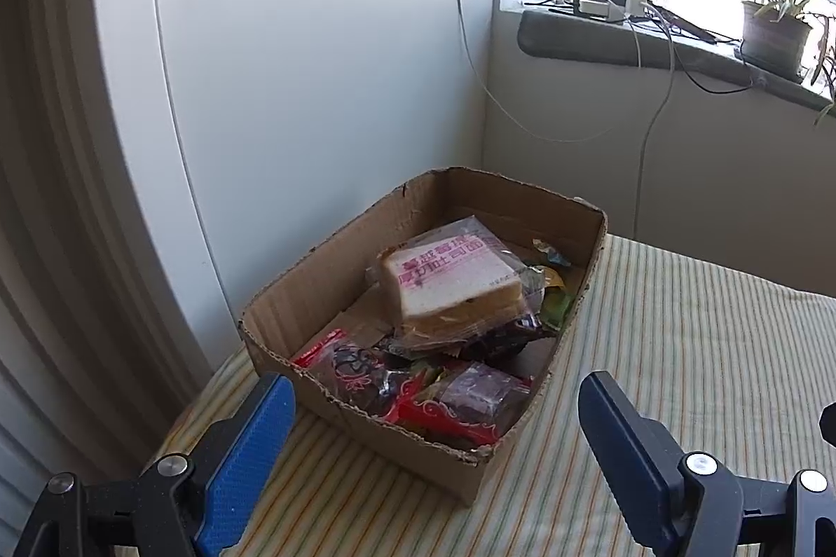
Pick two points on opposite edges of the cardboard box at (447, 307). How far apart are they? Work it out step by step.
Physical size ≈ 18.0 cm
Edges: (328, 239), (549, 366)
Size in pixels = √((549 - 328)² + (366 - 239)²) = 255 px
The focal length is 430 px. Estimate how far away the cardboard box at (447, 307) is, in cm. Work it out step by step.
Depth = focal length · physical size / size in pixels = 430 · 18.0 / 255 = 30.4 cm
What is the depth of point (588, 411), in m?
0.100
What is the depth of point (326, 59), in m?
0.312
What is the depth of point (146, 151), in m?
0.180
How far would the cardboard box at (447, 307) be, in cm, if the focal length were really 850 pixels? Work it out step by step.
Depth = focal length · physical size / size in pixels = 850 · 18.0 / 255 = 60.0 cm
